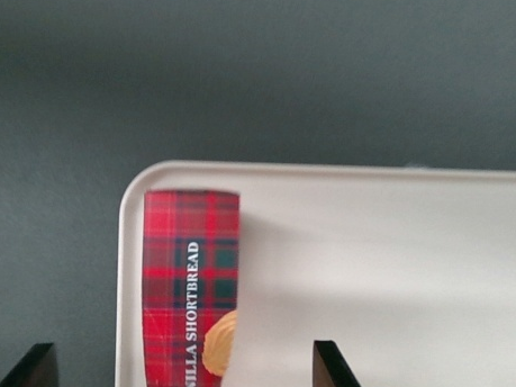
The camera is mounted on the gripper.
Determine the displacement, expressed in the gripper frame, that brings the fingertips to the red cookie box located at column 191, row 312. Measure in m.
right 0.003; up 0.008; forward 0.013
